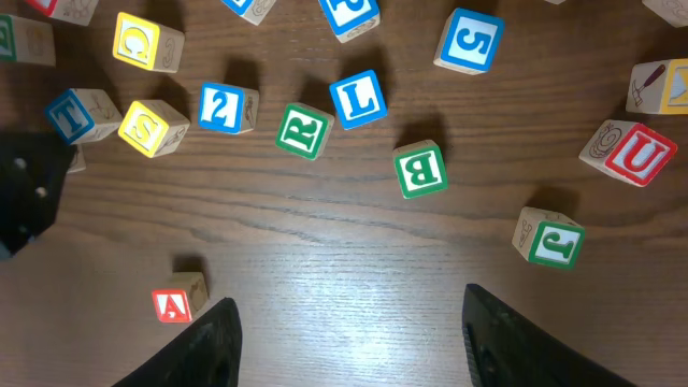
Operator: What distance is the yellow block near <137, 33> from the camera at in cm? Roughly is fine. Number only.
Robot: 23
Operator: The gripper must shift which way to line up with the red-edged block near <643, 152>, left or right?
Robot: right
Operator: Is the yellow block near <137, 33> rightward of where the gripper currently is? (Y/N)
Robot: N
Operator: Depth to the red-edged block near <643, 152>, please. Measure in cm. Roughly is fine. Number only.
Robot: 21
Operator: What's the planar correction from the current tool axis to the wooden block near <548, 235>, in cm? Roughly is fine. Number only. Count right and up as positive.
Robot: 14, -5
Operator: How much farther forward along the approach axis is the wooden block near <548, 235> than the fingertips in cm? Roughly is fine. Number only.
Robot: 12
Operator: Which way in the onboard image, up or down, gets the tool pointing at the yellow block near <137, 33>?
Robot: up
